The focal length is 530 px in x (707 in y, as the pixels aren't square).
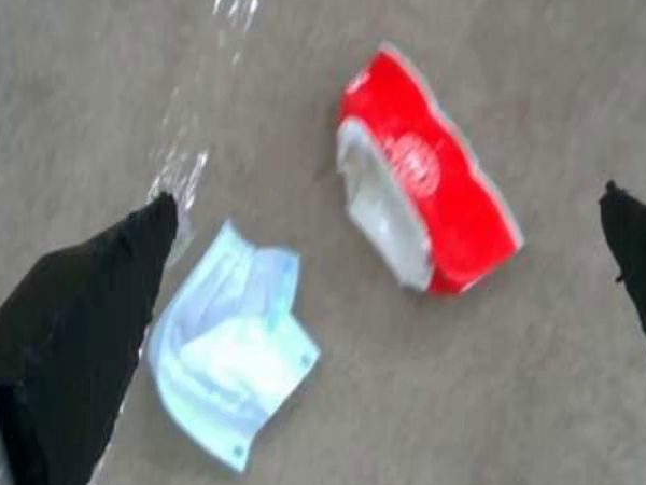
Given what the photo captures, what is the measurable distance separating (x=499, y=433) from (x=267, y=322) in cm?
18.1

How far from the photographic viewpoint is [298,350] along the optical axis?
0.362 metres

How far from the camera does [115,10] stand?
0.432 metres

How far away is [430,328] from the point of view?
39.7cm

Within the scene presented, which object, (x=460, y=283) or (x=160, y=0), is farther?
(x=160, y=0)

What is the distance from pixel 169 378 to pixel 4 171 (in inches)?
7.20

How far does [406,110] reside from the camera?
398mm

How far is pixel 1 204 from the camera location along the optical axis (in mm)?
399

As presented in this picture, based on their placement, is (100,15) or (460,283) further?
(100,15)

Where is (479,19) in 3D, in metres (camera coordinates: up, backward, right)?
(0.147, -0.448, 0.138)

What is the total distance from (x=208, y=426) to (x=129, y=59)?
0.228 m

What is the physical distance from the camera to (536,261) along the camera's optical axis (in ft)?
1.347

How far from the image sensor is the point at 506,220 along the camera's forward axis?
39.5 centimetres

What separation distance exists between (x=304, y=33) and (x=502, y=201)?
0.637 feet

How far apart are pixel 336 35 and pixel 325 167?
0.295 feet

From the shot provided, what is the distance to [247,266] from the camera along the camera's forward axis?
36.8 centimetres

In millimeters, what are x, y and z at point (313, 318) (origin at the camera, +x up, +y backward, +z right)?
(-42, -395, -6)

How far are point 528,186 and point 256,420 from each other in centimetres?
25.4

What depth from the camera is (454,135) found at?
1.337 feet

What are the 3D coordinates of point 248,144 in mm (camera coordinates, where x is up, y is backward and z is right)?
(58, -417, -59)
